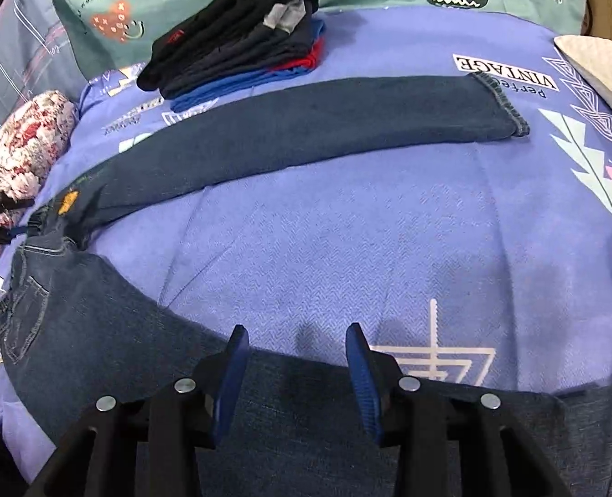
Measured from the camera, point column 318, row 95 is 11 inches away.
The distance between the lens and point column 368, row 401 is 3 inches.
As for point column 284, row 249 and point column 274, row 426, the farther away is point column 284, row 249.
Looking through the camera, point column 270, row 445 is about 5 inches away.
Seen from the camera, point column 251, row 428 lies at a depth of 5 inches.
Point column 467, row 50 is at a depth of 11 inches.
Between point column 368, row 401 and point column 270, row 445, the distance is 3 inches.
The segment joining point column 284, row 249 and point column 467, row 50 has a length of 15 inches.
